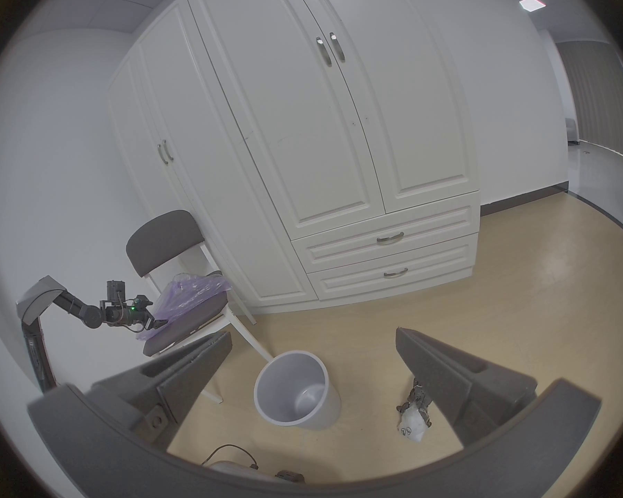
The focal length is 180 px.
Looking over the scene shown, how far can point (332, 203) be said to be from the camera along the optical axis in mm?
647

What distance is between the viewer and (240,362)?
0.81 metres

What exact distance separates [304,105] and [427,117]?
0.41 m

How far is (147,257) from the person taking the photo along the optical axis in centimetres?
65.3

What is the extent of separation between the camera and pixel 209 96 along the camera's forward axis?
1.580ft

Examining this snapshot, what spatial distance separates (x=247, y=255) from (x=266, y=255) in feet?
0.35

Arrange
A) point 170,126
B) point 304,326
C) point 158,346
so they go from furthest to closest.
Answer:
1. point 304,326
2. point 170,126
3. point 158,346

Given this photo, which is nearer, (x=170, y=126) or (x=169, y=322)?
(x=169, y=322)

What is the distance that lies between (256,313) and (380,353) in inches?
30.92

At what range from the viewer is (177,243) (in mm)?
723

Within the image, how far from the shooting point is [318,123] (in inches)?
20.04

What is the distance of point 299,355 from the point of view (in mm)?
519

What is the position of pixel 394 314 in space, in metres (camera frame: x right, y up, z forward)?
(0.380, -0.305, 0.758)

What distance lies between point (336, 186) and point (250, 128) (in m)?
0.37

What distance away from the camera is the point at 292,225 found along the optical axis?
72.0 cm

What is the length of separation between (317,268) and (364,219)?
30.7 cm

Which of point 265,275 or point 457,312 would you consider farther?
point 265,275

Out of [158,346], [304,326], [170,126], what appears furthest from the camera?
[304,326]

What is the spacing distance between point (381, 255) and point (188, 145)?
94.1 cm

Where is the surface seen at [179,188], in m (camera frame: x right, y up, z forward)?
(-0.631, 0.283, 0.707)

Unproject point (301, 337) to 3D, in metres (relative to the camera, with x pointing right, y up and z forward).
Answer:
(-0.051, -0.443, 0.851)

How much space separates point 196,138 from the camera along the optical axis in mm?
575

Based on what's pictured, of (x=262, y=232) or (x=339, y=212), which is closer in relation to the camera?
(x=339, y=212)
